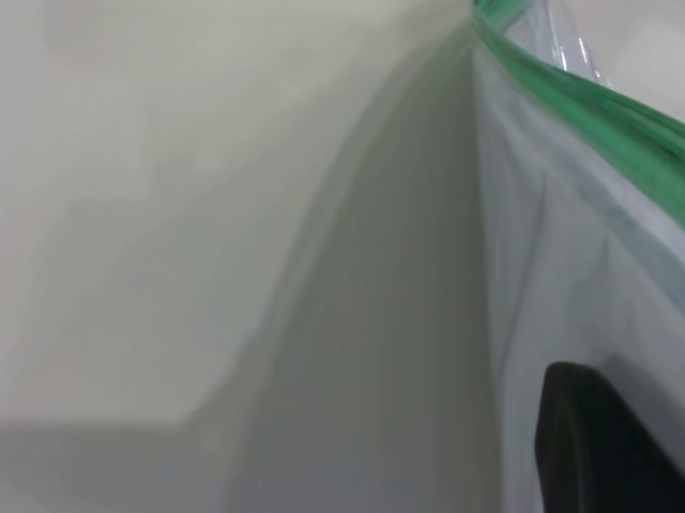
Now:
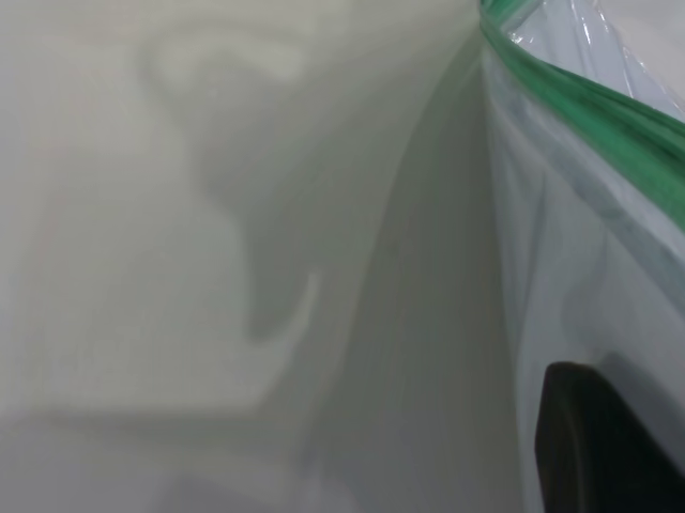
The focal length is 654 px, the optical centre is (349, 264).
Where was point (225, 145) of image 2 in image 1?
[382, 52]
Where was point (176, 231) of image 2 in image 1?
[335, 104]
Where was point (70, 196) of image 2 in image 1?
[258, 49]
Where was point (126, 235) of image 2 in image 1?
[296, 95]
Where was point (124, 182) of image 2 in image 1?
[301, 53]
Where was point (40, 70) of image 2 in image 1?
out of view
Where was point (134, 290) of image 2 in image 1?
[296, 138]
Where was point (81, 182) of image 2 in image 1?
[269, 42]
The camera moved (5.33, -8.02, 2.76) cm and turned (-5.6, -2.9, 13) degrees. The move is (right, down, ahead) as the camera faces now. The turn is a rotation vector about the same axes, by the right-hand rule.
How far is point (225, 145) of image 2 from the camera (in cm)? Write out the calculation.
In image 1: (382, 52)
Lens distortion: small
Corrected for the turn = (382, 52) rotated by (5.6, 2.9, -13) degrees = (359, -27)
Shift in y = -27 - 145 = -172 px
Pixels from centre = -27 - 264 = -291 px
Depth = (focal length · move down - pixels from centre · move ahead) / shift = (654 · (-8.02) - (-291) · 2.76) / (-172) = (-5245.08 - (-803.16)) / (-172) = -4441.92 / (-172) = 25.8 cm
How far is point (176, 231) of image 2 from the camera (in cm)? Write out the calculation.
In image 1: (335, 104)
Lens distortion: small
Corrected for the turn = (335, 104) rotated by (5.6, 2.9, -13) degrees = (324, 39)
Shift in y = 39 - 231 = -192 px
Pixels from centre = 39 - 264 = -225 px
Depth = (focal length · move down - pixels from centre · move ahead) / shift = (654 · (-8.02) - (-225) · 2.76) / (-192) = (-5245.08 - (-621)) / (-192) = -4624.08 / (-192) = 24.1 cm
